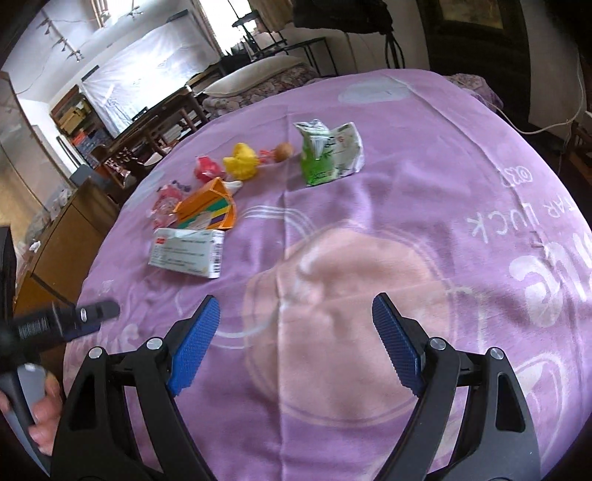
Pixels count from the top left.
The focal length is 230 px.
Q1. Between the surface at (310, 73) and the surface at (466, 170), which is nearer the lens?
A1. the surface at (466, 170)

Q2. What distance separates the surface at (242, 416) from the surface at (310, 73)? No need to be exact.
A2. roughly 71 inches

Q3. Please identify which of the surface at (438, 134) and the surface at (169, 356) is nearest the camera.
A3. the surface at (169, 356)

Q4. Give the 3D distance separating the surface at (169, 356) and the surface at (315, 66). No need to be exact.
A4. roughly 77 inches

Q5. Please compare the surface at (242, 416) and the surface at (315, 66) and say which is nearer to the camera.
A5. the surface at (242, 416)

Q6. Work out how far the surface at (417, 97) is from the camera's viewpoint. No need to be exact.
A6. roughly 12 inches

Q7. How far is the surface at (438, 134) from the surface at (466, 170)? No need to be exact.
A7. roughly 3 inches

